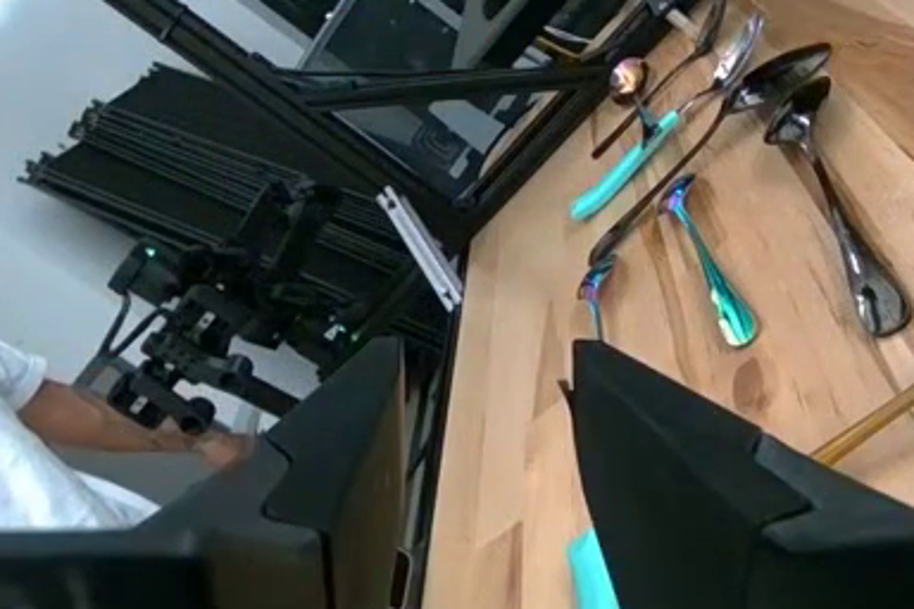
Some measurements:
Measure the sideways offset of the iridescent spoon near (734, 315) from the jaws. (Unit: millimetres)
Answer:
140 mm to the right, more or less.
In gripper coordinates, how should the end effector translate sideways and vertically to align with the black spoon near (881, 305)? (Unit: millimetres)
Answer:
Shift 170 mm to the right and 78 mm down.
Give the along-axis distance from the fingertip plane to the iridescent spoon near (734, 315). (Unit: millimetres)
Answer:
Close to 242 mm.
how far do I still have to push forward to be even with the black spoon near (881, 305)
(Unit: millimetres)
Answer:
Around 178 mm forward.
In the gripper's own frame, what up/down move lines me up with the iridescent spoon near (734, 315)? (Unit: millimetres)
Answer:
The gripper should go 114 mm down.
